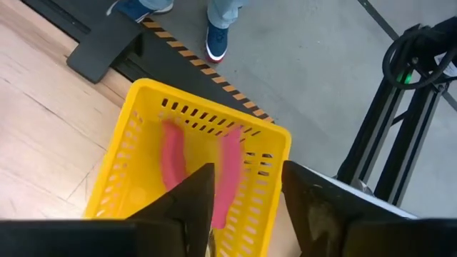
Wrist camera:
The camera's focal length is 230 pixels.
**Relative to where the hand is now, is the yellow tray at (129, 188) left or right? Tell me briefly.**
Hmm, left.

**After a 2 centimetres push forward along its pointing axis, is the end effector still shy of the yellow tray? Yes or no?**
Yes.

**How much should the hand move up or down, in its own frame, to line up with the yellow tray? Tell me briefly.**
Offset is 4.7 centimetres down.

